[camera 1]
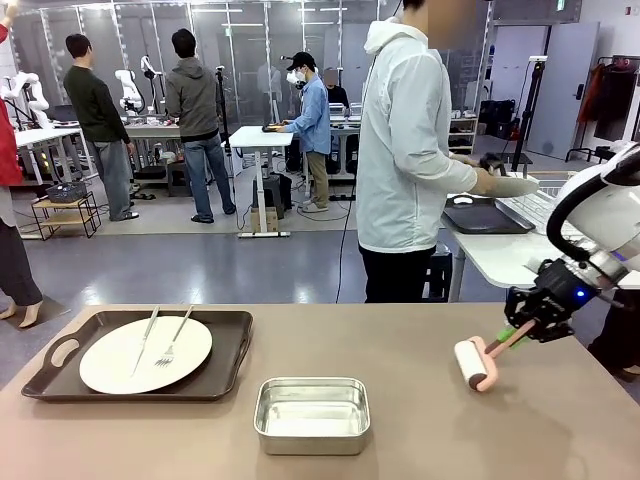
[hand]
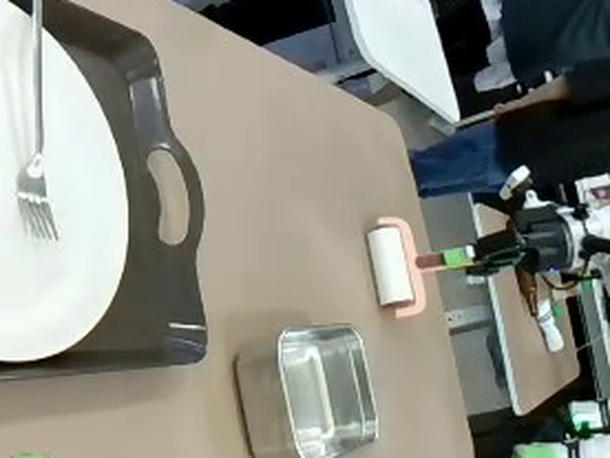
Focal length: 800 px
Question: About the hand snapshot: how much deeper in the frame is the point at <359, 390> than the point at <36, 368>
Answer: Depth-wise, the point at <359, 390> exceeds the point at <36, 368> by 0.340 m.

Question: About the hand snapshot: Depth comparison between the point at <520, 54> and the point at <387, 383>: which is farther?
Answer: From the camera's viewpoint, the farther of the point at <520, 54> and the point at <387, 383> is the point at <520, 54>.

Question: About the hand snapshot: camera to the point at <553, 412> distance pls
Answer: Looking through the camera, the point at <553, 412> is about 2.615 m away.

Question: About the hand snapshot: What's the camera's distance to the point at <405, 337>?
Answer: The estimated depth of the point at <405, 337> from the camera is 1.111 m.

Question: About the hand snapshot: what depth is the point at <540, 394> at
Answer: Along the camera's viewing axis, the point at <540, 394> is 2.384 m out.

